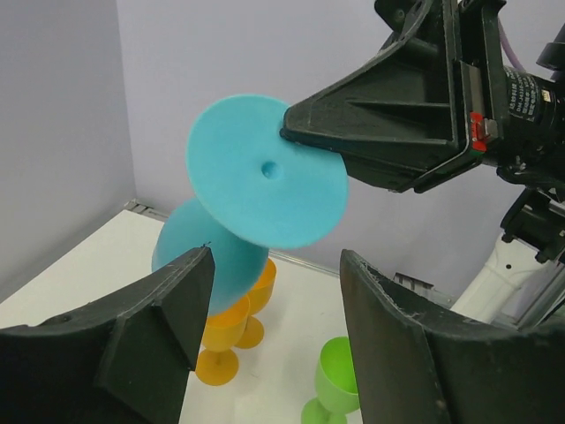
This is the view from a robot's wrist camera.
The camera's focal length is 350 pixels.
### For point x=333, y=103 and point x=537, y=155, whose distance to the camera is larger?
point x=537, y=155

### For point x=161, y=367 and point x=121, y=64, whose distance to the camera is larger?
point x=121, y=64

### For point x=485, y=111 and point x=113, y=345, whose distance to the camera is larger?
point x=485, y=111

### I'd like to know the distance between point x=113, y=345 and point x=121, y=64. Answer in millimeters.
about 864 millimetres

